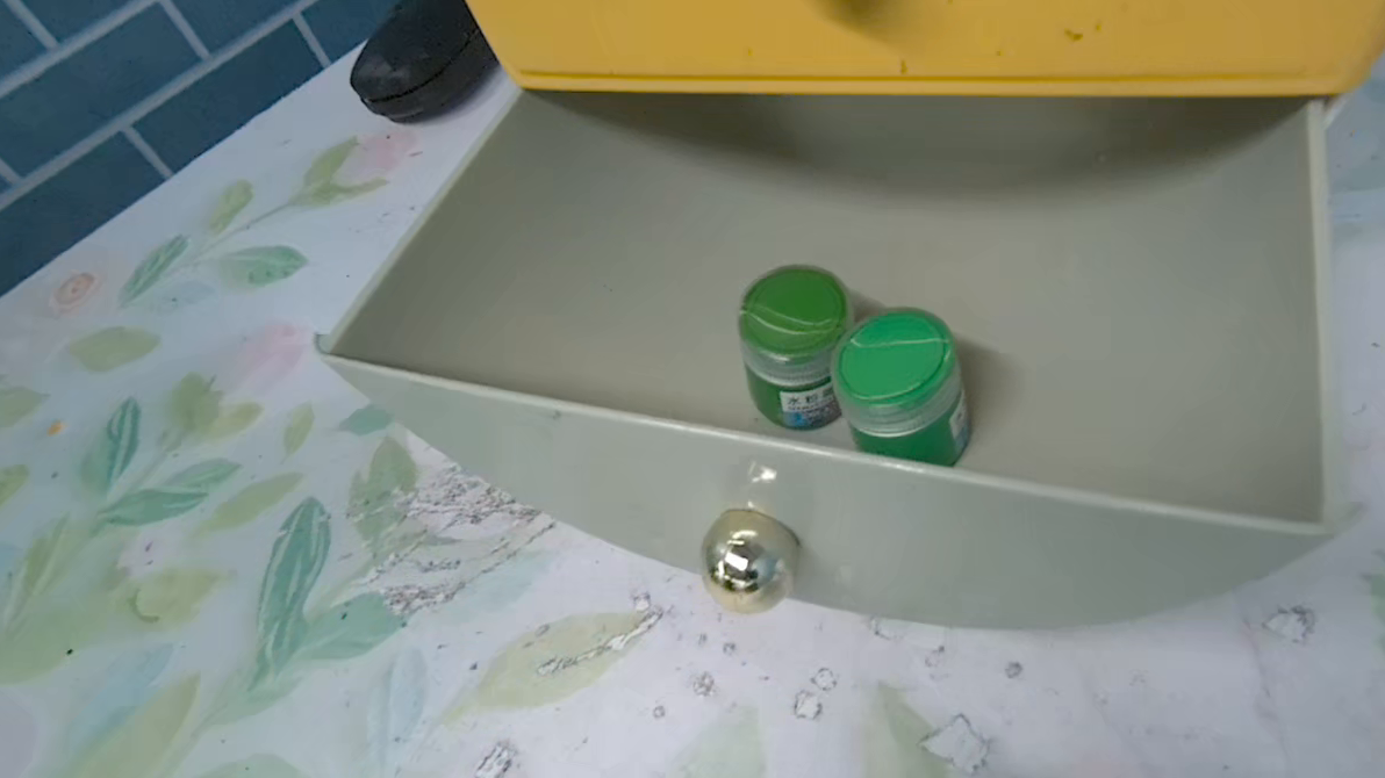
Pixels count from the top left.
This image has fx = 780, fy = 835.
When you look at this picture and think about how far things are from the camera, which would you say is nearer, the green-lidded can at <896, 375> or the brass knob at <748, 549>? The brass knob, by the look of it.
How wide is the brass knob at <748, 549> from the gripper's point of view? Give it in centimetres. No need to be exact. Maybe 2 centimetres.
